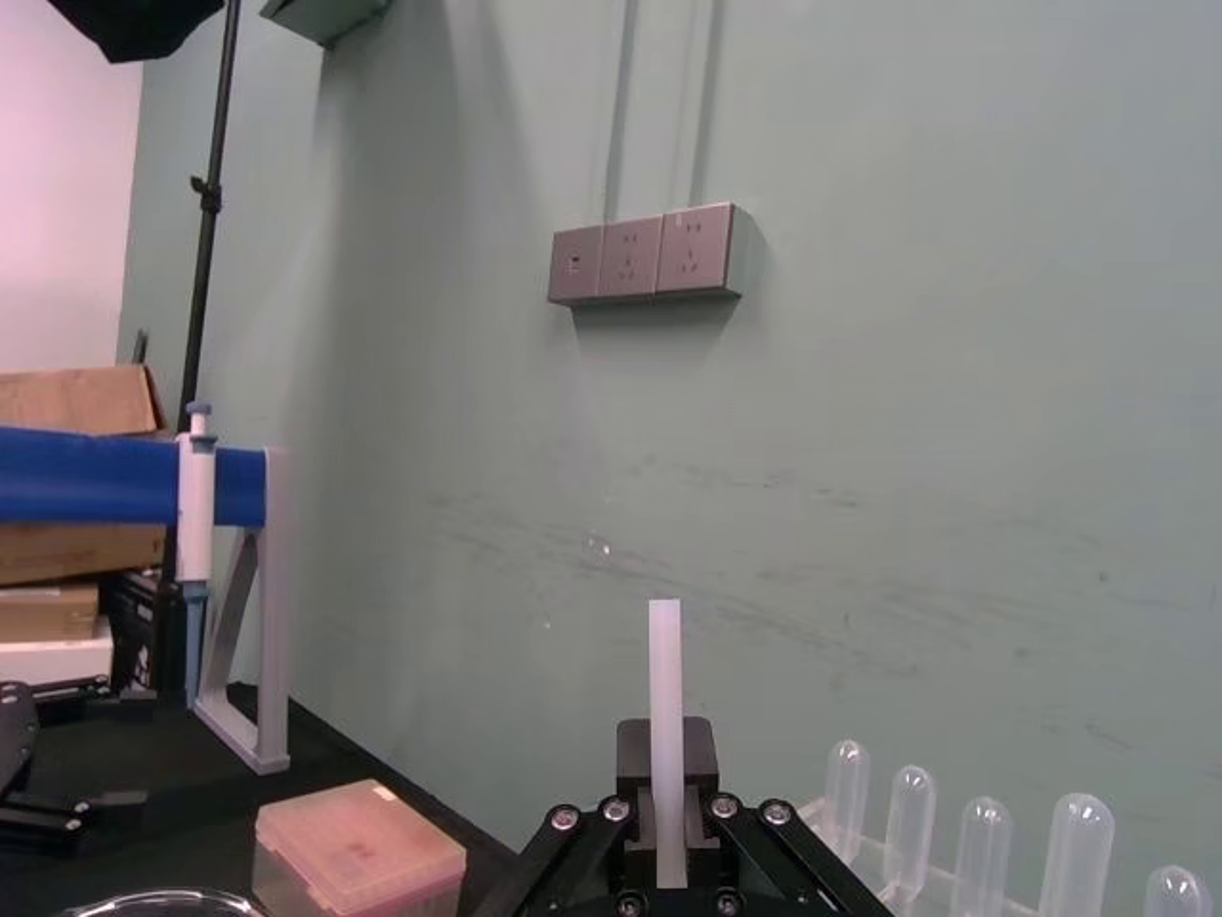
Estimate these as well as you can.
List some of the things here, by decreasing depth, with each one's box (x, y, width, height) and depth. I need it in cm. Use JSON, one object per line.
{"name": "cardboard box", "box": [0, 365, 162, 69], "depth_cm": 159.0}
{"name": "cardboard box", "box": [0, 523, 164, 63], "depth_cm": 155.8}
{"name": "cardboard box", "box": [0, 583, 99, 59], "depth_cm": 151.1}
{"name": "cardboard box", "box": [0, 617, 113, 69], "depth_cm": 144.8}
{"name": "wall power socket", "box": [548, 203, 206, 103], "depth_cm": 77.7}
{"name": "pipette stand", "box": [195, 449, 95, 325], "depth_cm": 63.9}
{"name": "pink plastic box", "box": [252, 779, 214, 138], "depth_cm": 45.0}
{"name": "clear plastic test tube", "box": [821, 739, 50, 126], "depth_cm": 25.3}
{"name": "clear test tube rack", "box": [800, 739, 412, 178], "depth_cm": 24.1}
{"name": "clear plastic test tube", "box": [882, 766, 54, 136], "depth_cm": 23.8}
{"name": "clear plastic test tube", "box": [949, 797, 65, 120], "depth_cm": 21.8}
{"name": "clear plastic test tube", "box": [1039, 793, 76, 124], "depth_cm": 19.8}

